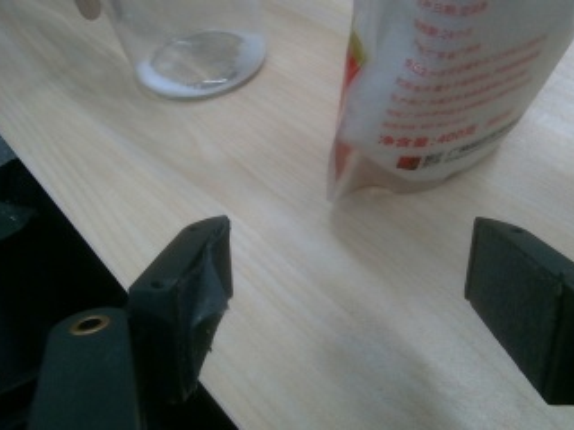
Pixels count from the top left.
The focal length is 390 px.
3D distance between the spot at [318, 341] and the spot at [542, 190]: 4.7 inches.
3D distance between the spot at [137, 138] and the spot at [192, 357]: 6.5 inches.
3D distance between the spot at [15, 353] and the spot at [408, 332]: 9.2 inches.
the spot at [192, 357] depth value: 2.8 inches.
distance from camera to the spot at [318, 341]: 5.4 inches.
